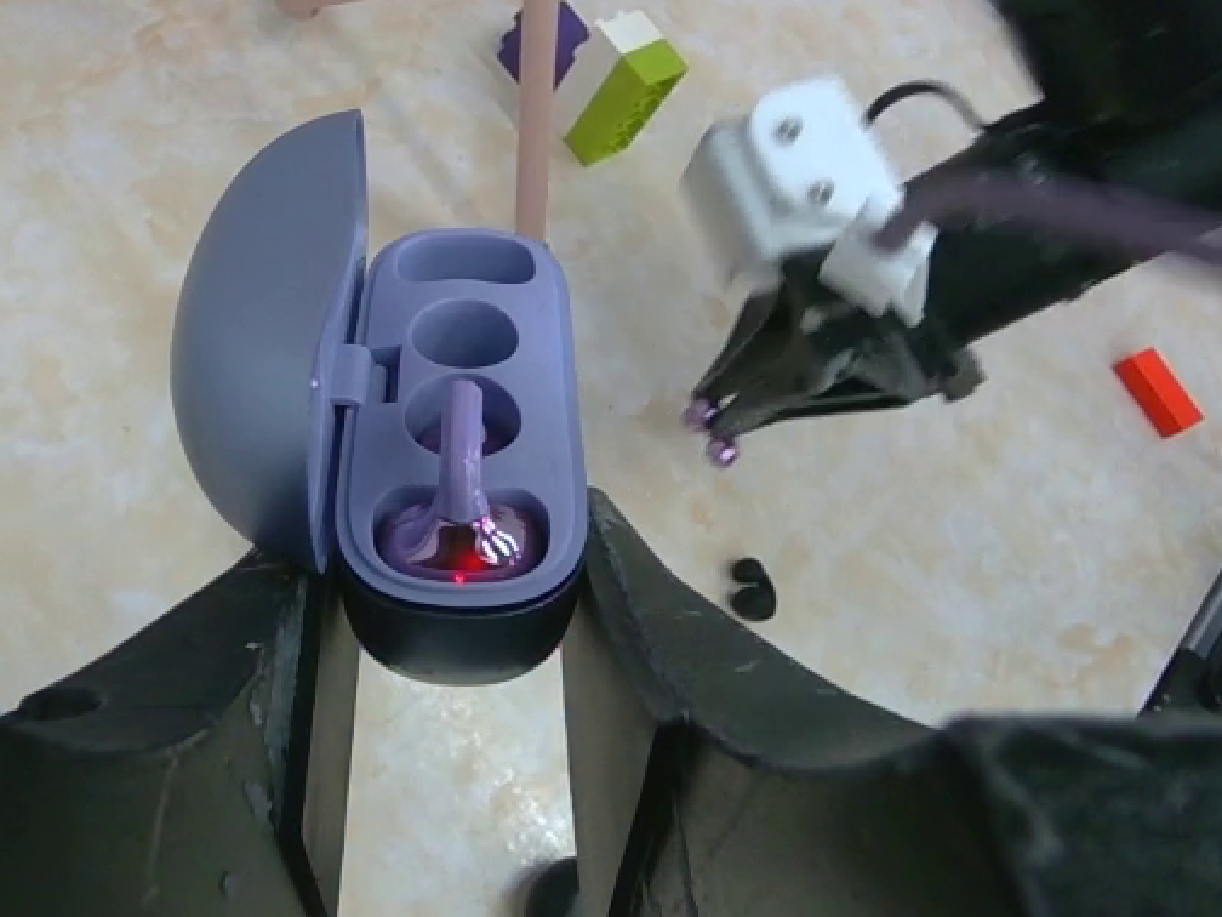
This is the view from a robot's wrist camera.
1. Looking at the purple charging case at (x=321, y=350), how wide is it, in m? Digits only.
0.054
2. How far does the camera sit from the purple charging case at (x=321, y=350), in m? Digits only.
0.103
